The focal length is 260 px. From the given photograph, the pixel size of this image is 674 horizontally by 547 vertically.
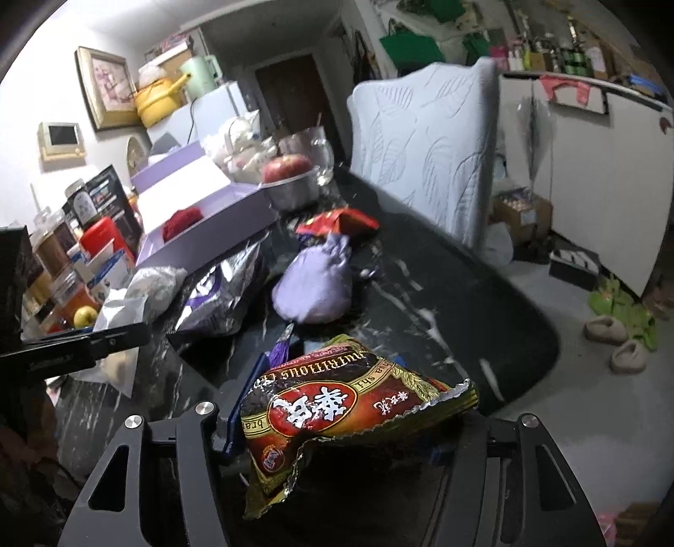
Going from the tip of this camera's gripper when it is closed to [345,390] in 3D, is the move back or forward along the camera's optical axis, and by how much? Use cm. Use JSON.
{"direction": "back", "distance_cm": 4.6}

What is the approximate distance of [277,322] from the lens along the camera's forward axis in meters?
0.203

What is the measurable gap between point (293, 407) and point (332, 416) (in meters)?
0.014

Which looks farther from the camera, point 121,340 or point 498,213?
point 498,213

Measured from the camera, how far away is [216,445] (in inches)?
2.60

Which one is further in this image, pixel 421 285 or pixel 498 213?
pixel 498 213

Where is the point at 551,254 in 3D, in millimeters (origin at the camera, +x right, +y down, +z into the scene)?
(1091, -162, 937)

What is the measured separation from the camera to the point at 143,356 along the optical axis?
8.66 inches

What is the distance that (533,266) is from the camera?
1078mm

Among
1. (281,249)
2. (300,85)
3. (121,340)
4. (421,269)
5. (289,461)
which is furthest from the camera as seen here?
(300,85)

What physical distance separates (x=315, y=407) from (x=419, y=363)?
84 mm

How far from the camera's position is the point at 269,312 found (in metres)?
0.215

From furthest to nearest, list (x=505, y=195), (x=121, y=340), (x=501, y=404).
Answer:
(x=505, y=195) → (x=121, y=340) → (x=501, y=404)

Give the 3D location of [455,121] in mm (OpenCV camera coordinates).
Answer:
(196, -262, 315)

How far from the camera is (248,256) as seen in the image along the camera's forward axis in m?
0.198

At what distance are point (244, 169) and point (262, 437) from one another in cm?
54.1

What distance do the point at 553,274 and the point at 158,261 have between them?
59.98 inches

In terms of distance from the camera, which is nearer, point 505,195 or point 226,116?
point 226,116

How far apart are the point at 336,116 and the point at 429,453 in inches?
167.23

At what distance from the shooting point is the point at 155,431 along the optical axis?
0.064m

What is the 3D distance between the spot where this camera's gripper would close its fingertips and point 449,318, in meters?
0.083

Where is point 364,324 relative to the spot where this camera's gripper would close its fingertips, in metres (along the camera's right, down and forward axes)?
(0.022, -0.011, 0.046)

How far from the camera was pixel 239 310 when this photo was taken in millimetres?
203

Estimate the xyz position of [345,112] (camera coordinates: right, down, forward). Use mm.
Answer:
(201, -2468, 3075)

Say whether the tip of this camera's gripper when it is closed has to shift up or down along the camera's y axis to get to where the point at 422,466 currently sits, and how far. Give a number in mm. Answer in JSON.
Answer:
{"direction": "down", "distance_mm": 46}

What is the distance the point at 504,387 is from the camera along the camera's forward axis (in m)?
0.109

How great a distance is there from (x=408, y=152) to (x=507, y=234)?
1080 millimetres
